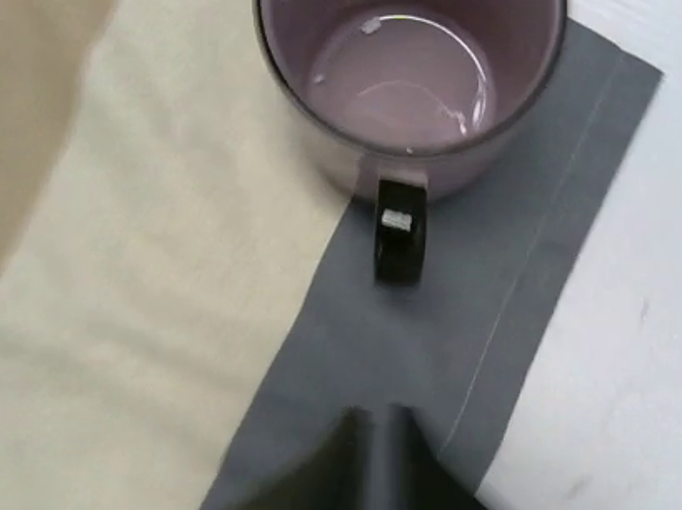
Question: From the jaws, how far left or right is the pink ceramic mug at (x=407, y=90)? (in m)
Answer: right by 0.005 m

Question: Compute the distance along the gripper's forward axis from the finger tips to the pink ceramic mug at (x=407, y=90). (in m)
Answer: 0.164 m

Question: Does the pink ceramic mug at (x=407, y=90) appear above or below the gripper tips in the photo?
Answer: above

